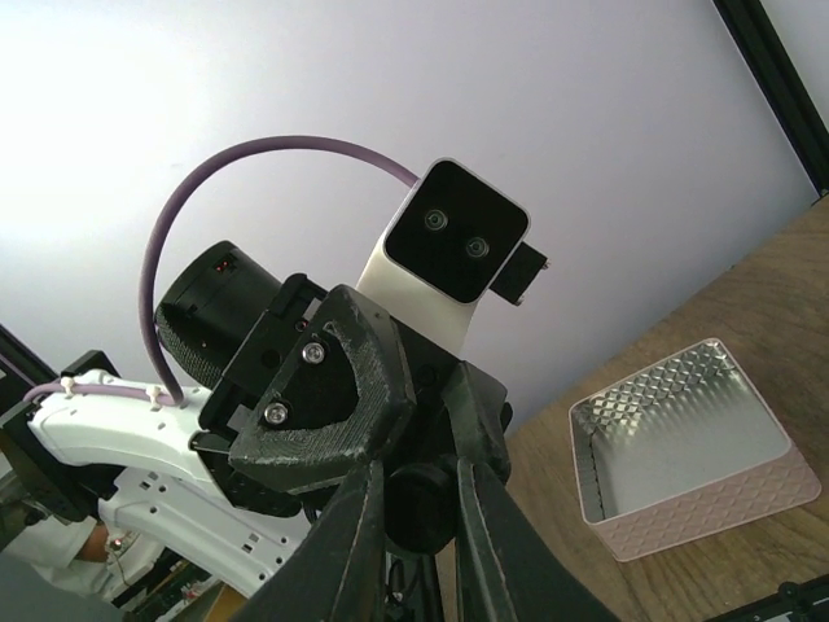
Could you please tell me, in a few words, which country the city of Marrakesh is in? It is in Morocco.
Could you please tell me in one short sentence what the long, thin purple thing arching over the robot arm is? It is a cable.
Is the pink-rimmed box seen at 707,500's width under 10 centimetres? No
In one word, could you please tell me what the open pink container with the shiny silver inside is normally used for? Storage
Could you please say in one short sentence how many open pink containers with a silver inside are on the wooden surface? There is one open pink container.
